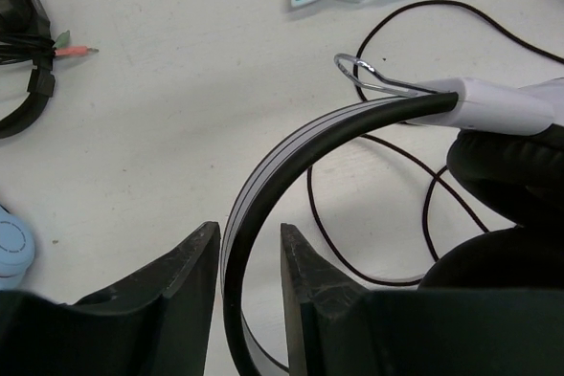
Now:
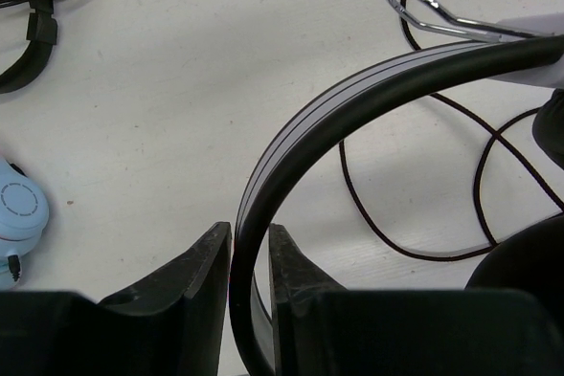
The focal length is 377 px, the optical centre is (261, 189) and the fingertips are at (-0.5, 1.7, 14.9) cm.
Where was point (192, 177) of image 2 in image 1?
[176, 216]
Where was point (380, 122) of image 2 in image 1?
[341, 166]
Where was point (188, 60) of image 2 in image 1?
[173, 112]
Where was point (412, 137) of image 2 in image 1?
[369, 178]
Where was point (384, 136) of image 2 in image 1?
[345, 178]
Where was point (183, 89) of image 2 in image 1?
[168, 137]
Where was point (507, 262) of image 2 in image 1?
[453, 268]
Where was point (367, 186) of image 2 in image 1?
[333, 221]
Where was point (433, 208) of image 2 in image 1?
[390, 239]
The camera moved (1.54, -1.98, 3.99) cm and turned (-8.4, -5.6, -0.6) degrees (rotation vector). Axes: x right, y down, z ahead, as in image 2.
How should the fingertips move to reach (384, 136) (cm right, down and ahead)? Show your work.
In image 1: (345, 178)
Lens distortion: small
Without the rotation = (345, 178) rotated by (8.4, 5.6, 0.6) degrees = (387, 122)
Disparity in y = 122 - 136 = -14 px
Pixels from centre = 122 - 189 = -67 px
Depth = (focal length * move down - pixels from centre * move ahead) / disparity = (377 * (-1.98) - (-67) * 3.99) / (-14) = (-746.46 - (-267.33)) / (-14) = -479.13 / (-14) = 34.2 cm
Right of the camera = (x - centre x) * depth / focal length = (384 - 261) * 34.2 / 377 = 11.2 cm
Down from the camera = (y - centre y) * depth / focal length = (136 - 189) * 34.2 / 377 = -4.8 cm
Offset = (right, down, depth) - fingertips = (11.2, -4.8, 34.2) - (-0.5, 1.7, 14.9) = (11.7, -6.5, 19.3) cm
Between the fingers? no
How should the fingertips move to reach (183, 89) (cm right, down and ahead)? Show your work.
In image 1: (168, 137)
Lens distortion: small
Without the rotation = (168, 137) rotated by (8.4, 5.6, 0.6) degrees = (205, 80)
Disparity in x = 205 - 183 = 22 px
Pixels from centre = 205 - 261 = -56 px
Depth = (focal length * move right - pixels from centre * move ahead) / disparity = (377 * 1.54 - (-56) * 3.99) / 22 = (580.58 - (-223.44)) / 22 = 804.02 / 22 = 36.5 cm
Right of the camera = (x - centre x) * depth / focal length = (183 - 261) * 36.5 / 377 = -7.6 cm
Down from the camera = (y - centre y) * depth / focal length = (89 - 189) * 36.5 / 377 = -9.7 cm
Offset = (right, down, depth) - fingertips = (-7.6, -9.7, 36.5) - (-0.5, 1.7, 14.9) = (-7.1, -11.4, 21.6) cm
Between the fingers? no
